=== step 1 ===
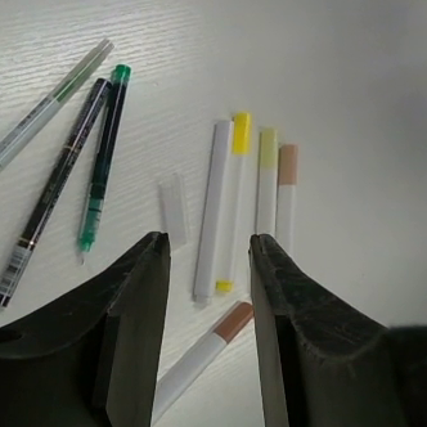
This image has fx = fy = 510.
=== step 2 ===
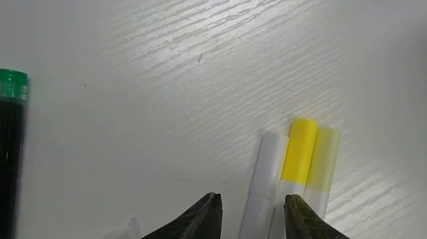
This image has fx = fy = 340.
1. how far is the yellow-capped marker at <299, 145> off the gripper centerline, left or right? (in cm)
2.2 centimetres right.
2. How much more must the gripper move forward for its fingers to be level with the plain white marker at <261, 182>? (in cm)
1.3 centimetres.
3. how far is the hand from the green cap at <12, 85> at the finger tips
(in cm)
10.6 centimetres.
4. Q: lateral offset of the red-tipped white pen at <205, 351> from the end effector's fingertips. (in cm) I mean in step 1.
0.8 centimetres left.
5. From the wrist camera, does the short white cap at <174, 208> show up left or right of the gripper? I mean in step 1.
Left.
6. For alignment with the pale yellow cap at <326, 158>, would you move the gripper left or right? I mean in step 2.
Right.
